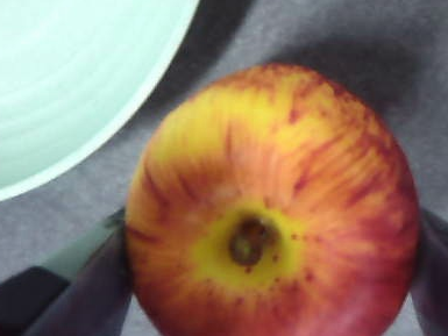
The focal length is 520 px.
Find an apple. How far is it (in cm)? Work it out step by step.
Position in the image: (271, 205)
Opposite edges: (126, 221), (418, 218)
Size in the image = √((418 - 126)² + (221 - 218)²) = 292 px
Actual size ≈ 6.1 cm
Distance = focal length · actual size / size in the image = 520 · 6.1 / 292 = 10.9 cm
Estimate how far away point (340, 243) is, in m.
0.10
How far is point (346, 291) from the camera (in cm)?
10.2
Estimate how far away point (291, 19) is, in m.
0.16
